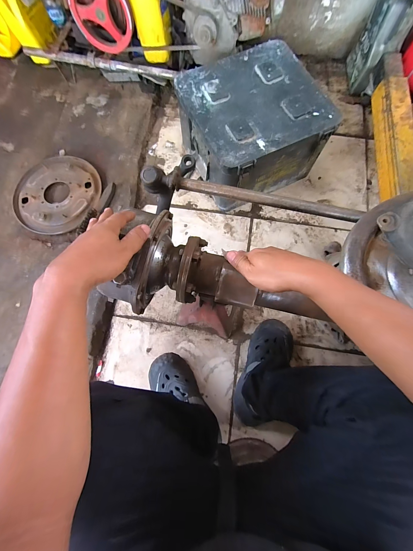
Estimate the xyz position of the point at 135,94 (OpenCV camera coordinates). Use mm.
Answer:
(-272, -694, 857)

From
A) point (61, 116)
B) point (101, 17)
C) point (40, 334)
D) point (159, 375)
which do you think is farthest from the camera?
point (61, 116)

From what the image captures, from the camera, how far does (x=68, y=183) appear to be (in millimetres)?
758

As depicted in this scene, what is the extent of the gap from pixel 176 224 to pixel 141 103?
51.0 centimetres

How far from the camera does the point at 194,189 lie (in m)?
0.425

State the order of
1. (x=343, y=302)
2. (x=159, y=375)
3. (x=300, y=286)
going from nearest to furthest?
(x=343, y=302) < (x=300, y=286) < (x=159, y=375)

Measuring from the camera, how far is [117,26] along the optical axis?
27.10 inches

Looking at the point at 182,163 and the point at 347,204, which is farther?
the point at 347,204

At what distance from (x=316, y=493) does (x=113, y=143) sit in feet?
3.414

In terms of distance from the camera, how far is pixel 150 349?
0.659 metres

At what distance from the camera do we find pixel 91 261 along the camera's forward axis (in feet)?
0.787

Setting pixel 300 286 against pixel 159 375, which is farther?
pixel 159 375

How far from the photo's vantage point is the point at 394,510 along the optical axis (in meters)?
0.229

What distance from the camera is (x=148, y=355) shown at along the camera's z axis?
65.4 centimetres

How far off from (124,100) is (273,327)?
38.77 inches

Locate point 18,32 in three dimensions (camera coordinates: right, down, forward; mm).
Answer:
(-655, -848, 778)

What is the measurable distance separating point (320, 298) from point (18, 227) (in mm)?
899

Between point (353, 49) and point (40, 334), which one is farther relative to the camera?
point (353, 49)

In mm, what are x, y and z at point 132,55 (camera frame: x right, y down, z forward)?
(-289, -860, 873)

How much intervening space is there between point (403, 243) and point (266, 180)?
1.565 feet

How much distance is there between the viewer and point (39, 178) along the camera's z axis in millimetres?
757

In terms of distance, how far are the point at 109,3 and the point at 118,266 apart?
87.4 cm

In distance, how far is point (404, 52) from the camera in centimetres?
73.9
